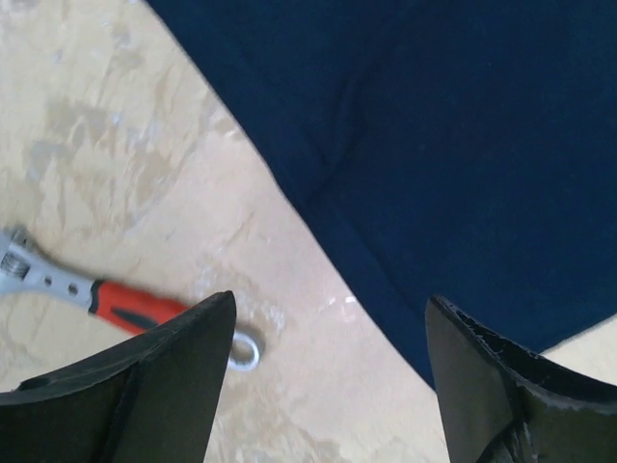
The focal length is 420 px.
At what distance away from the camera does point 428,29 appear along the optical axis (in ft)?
0.708

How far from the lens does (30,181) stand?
1.052 ft

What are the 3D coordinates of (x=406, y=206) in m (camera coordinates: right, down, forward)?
(0.059, -0.015, 0.246)

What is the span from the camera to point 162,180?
0.954 feet

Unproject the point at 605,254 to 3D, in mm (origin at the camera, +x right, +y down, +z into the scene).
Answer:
(173, 13, 224)

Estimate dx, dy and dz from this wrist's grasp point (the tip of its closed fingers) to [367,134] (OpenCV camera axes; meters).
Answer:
(0.027, -0.081, 0.091)

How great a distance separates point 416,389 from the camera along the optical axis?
0.283 m

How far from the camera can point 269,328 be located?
0.988ft

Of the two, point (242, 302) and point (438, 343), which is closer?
point (438, 343)

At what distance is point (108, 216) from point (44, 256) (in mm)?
70

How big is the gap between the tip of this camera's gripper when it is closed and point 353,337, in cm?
14.7

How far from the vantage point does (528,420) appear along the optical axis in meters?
0.061

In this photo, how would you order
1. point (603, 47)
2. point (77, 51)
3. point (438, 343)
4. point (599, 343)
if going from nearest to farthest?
point (438, 343), point (603, 47), point (599, 343), point (77, 51)

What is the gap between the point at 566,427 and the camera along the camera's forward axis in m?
0.050

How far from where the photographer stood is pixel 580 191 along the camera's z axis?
21.8 cm

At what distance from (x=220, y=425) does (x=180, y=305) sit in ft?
0.350

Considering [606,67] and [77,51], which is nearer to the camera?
[606,67]

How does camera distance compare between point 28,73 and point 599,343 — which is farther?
point 28,73

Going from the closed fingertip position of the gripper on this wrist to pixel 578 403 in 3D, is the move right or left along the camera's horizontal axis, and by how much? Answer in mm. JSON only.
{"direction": "right", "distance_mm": 27}

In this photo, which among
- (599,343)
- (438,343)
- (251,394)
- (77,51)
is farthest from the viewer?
(251,394)

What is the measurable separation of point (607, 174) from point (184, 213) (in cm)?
26.2

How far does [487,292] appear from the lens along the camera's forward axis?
0.248m

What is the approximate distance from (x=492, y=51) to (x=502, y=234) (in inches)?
4.02

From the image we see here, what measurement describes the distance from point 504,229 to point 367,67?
122 millimetres

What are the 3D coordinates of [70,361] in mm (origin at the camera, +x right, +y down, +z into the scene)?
(-194, 107, 360)

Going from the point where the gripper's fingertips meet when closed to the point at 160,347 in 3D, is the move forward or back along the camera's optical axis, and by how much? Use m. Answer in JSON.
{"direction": "back", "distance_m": 0.052}
